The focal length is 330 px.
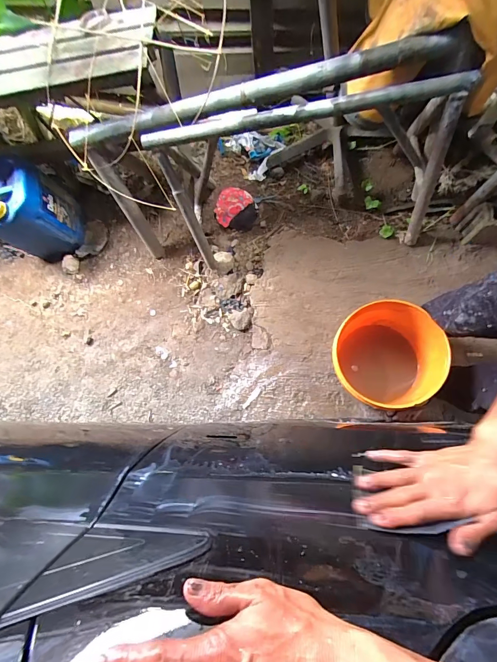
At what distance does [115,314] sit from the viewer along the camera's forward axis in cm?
152.7

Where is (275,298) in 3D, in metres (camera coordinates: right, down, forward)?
(0.109, -0.130, 1.335)

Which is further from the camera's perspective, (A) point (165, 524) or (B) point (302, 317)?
(B) point (302, 317)

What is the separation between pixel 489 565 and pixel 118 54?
54.04 inches

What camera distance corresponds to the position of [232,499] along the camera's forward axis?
0.368m

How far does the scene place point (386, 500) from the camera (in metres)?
0.354

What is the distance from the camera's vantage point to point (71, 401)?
1.456 meters

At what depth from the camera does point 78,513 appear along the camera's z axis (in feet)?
1.155

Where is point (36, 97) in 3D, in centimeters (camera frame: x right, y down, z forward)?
(-67.1, -74.4, 109.7)

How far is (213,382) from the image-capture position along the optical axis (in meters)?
1.333

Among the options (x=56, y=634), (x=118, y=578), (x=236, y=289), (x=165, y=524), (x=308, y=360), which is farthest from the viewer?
(x=236, y=289)

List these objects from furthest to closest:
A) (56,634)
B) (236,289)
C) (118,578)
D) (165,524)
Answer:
(236,289) → (165,524) → (118,578) → (56,634)

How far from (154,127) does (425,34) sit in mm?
779

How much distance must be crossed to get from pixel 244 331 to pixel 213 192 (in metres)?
0.638

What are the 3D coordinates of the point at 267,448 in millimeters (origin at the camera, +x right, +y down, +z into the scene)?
(28, 166, 467)

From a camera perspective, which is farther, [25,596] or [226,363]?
[226,363]

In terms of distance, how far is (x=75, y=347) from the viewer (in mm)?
1531

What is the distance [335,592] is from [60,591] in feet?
0.738

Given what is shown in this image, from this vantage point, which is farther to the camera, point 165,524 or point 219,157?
point 219,157

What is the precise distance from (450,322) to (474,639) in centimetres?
69.0

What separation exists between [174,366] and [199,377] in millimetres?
121

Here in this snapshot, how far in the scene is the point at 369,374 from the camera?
1.107 m

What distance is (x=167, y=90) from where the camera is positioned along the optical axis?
1.100 meters
